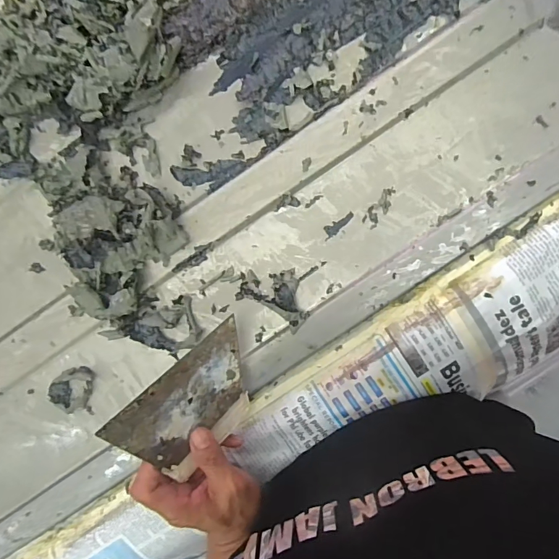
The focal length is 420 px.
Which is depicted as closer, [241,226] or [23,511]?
[241,226]

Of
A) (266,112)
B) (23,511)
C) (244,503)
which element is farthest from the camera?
(23,511)

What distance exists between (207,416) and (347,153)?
0.275m

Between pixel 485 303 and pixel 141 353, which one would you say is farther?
pixel 141 353

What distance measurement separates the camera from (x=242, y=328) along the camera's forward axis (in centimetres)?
42.7

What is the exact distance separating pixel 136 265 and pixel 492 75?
37.9cm

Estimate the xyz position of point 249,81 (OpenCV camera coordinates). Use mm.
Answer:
(-26, -185, 413)

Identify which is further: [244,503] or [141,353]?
[141,353]

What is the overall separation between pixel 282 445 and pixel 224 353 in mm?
120

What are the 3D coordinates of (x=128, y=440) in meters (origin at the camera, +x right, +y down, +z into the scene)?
(-0.112, 0.121, 0.320)

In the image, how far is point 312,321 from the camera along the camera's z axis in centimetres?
41.1

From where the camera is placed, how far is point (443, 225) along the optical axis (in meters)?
0.394

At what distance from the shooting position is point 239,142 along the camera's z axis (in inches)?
16.42

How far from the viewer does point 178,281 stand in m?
0.430

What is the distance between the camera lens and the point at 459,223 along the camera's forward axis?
15.41 inches

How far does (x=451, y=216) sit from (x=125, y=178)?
0.316 metres

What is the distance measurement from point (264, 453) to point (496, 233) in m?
0.318

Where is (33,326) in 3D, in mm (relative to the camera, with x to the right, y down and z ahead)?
(-245, 49, 449)

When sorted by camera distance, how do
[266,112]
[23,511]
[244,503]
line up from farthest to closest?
[23,511], [266,112], [244,503]

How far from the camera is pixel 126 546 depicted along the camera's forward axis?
0.456m

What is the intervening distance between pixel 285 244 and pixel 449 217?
16.1 centimetres

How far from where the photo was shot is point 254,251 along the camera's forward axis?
1.375 ft

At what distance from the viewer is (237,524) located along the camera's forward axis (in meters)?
0.370
